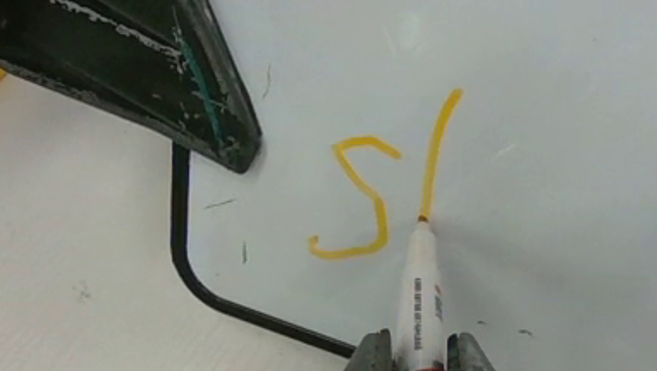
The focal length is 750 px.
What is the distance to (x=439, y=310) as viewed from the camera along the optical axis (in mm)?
159

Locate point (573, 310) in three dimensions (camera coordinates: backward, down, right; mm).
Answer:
(-208, 36, 72)

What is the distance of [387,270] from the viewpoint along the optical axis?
23.0cm

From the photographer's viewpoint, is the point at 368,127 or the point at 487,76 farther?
the point at 368,127

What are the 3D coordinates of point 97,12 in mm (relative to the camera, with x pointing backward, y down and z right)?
(-215, -46, -61)

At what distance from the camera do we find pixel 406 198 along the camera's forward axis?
21.8 centimetres

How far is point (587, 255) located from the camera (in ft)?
0.657

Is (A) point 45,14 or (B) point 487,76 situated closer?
(B) point 487,76

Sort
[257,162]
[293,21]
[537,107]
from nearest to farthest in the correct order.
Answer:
[537,107], [293,21], [257,162]

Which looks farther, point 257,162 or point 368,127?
point 257,162

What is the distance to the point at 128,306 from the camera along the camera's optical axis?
28.1 cm

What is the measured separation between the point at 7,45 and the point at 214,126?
0.058 m

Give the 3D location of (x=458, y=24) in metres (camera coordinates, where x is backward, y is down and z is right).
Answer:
(-0.193, -0.041, 0.034)

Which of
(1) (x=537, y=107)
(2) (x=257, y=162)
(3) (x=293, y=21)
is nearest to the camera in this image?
(1) (x=537, y=107)

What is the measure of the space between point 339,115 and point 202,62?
0.040m

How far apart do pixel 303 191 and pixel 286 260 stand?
2.7 cm

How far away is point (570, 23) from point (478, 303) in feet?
0.285

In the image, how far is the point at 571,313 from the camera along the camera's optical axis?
0.684 feet

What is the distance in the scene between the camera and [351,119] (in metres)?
0.216

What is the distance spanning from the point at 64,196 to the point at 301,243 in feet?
0.378

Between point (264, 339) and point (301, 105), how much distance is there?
9.4 centimetres

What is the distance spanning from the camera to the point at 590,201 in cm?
19.4

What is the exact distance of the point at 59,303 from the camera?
28.4 centimetres
